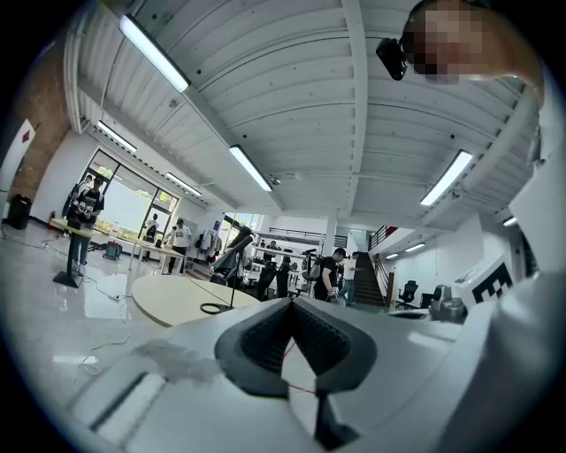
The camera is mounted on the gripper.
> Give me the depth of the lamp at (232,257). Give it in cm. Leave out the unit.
71.6
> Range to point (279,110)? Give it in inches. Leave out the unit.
46.3
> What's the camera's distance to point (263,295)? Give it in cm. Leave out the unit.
205.1
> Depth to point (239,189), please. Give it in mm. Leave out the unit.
3157
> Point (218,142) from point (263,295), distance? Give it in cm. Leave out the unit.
258.3
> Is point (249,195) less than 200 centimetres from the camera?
No
